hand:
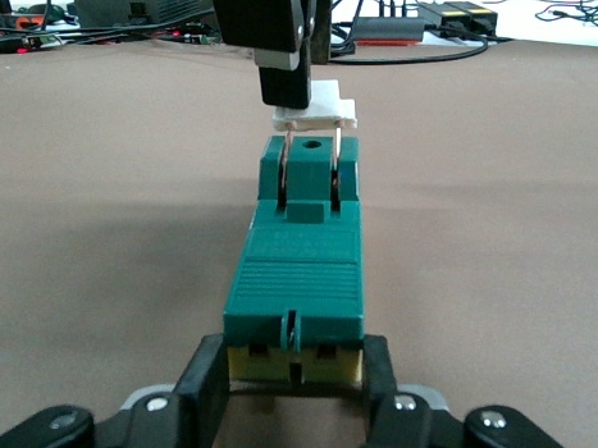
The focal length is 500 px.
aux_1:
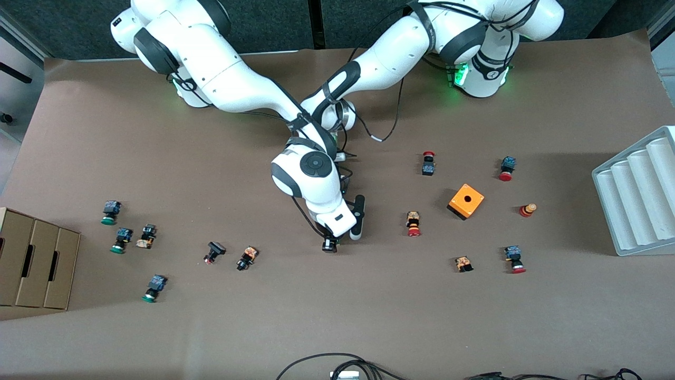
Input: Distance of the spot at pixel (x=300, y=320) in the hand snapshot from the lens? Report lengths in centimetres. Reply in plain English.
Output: The distance from the camera to the spot at pixel (x=300, y=320) in the hand snapshot comes out to 14.8 centimetres.
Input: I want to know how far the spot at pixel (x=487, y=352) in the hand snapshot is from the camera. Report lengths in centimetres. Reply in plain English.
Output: From where the picture was taken, the spot at pixel (x=487, y=352) in the hand snapshot is about 17.1 centimetres away.
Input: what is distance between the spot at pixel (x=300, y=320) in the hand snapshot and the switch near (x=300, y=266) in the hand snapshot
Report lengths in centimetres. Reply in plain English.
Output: The Euclidean distance from the spot at pixel (x=300, y=320) in the hand snapshot to the switch near (x=300, y=266) in the hand snapshot measures 2.4 centimetres.
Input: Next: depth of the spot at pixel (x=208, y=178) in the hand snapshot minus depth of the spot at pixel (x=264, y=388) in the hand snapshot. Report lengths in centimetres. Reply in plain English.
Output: The range offset of the spot at pixel (x=208, y=178) in the hand snapshot beyond the spot at pixel (x=264, y=388) in the hand snapshot is 13.8 centimetres.
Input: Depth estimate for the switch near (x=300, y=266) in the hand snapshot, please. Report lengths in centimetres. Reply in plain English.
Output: In camera coordinates, the switch near (x=300, y=266) in the hand snapshot has a depth of 16.7 centimetres.
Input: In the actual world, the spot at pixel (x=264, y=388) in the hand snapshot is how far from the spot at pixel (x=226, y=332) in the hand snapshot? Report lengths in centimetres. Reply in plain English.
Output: Measured point to point, the spot at pixel (x=264, y=388) in the hand snapshot and the spot at pixel (x=226, y=332) in the hand snapshot are 2.5 centimetres apart.
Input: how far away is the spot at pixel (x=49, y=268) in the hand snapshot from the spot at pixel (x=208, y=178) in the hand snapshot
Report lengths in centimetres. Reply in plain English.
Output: Taking depth into account, the spot at pixel (x=208, y=178) in the hand snapshot and the spot at pixel (x=49, y=268) in the hand snapshot are 10.2 centimetres apart.
